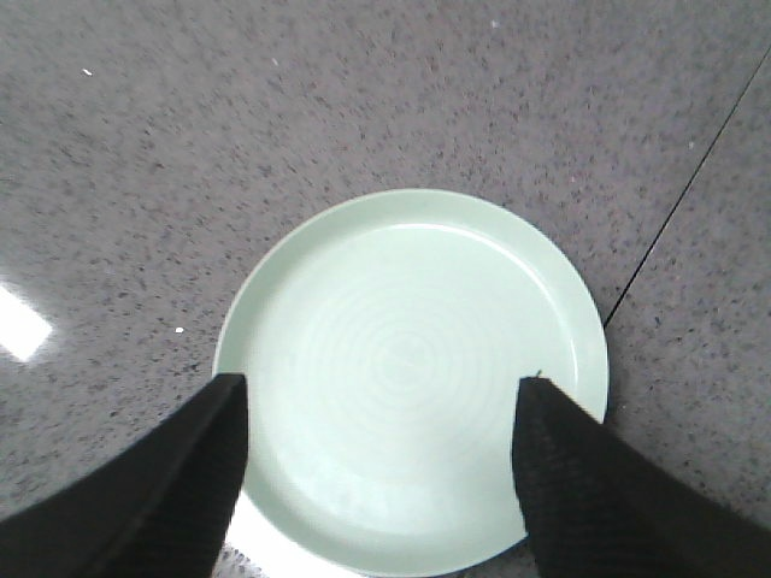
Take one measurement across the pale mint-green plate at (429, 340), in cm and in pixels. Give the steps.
Physical size ≈ 19.2 cm
Endpoints: (298, 542), (512, 214)
Size in pixels = √((512 − 298)² + (542 − 214)²) = 392 px
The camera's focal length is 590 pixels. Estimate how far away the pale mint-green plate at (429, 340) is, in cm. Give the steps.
Depth = focal length × physical size / size in pixels = 590 × 19.2 / 392 = 28.9 cm
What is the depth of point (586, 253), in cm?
32.4
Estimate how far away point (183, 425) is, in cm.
9.2
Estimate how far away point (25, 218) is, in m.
0.392
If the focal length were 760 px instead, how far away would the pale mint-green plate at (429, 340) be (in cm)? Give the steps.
Depth = focal length × physical size / size in pixels = 760 × 19.2 / 392 = 37.2 cm
